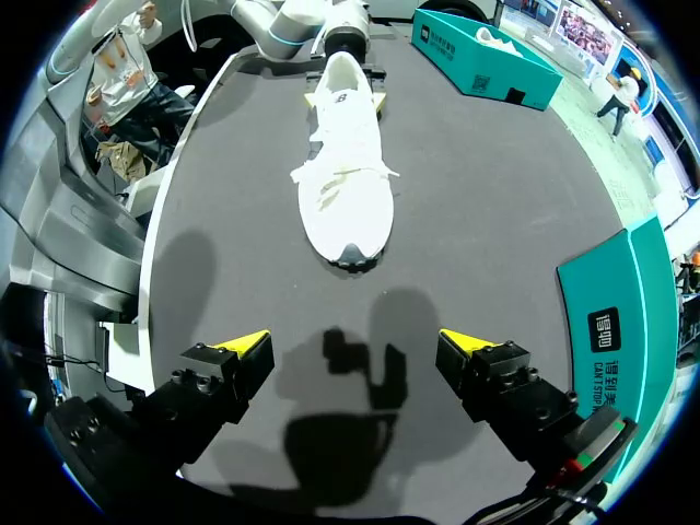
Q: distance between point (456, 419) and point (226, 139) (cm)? 55.8 cm
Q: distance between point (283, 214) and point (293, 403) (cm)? 22.7 cm
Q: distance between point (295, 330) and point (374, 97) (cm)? 34.1 cm
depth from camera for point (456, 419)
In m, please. 0.190 m
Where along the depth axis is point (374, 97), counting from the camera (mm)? 299 mm
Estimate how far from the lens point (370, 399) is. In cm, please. 20.6 cm
